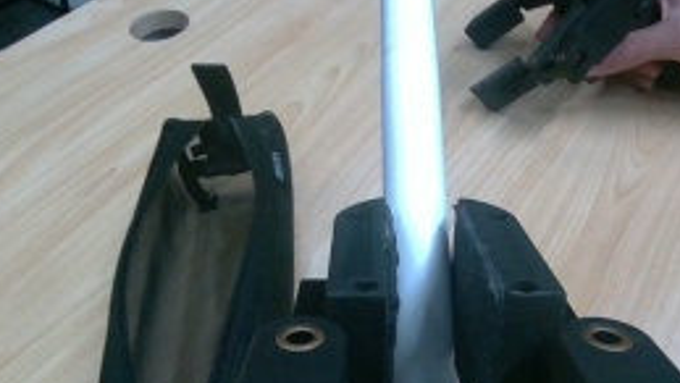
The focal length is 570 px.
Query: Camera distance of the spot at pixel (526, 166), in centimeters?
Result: 35.8 cm
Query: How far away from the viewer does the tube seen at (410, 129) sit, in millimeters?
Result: 118 mm
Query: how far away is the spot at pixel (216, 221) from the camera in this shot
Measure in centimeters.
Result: 34.3 cm
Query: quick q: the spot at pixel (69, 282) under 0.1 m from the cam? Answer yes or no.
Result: no
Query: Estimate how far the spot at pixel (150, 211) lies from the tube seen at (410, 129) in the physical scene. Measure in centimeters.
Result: 18.7 cm
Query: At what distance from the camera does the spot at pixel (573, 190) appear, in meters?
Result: 0.342 m
